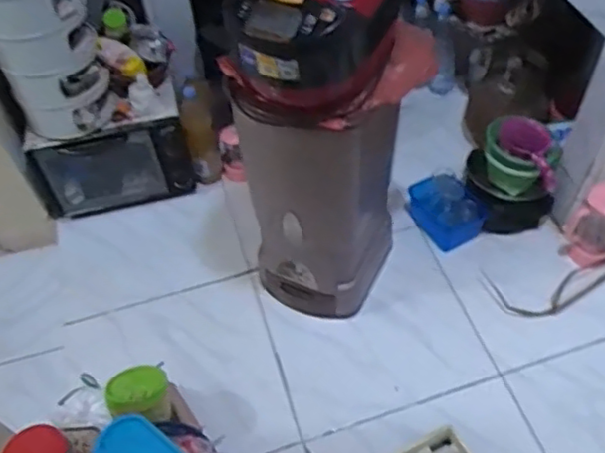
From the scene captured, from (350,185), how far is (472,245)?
564mm

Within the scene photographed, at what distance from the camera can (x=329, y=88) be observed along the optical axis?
1111 millimetres

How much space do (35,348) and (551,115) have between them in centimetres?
162.6

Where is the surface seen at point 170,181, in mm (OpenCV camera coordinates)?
(-393, -136, 1902)

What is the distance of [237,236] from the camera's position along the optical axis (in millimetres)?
1737

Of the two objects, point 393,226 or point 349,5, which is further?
point 393,226

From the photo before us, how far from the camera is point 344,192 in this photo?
1.340m

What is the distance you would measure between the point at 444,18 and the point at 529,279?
2.969ft

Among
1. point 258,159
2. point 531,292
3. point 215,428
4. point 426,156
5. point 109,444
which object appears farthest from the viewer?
point 426,156

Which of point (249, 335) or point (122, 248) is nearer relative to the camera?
point (249, 335)

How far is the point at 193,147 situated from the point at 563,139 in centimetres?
105.5

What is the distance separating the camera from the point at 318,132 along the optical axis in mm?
1215

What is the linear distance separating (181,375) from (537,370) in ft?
2.914

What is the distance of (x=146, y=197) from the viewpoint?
1925 mm

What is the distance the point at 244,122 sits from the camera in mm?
1229

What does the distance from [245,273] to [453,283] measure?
1.857ft

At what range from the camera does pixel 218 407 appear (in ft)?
4.983

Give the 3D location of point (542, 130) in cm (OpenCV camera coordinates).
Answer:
(65.8, -26.3, 167.3)

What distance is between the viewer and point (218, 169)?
6.427ft

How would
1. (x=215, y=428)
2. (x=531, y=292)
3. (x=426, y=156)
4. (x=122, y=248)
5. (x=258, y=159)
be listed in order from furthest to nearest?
(x=426, y=156), (x=122, y=248), (x=531, y=292), (x=215, y=428), (x=258, y=159)

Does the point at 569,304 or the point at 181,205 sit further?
the point at 181,205

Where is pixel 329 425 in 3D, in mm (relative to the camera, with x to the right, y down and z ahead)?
(65, 463, 1457)

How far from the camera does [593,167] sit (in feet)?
5.133
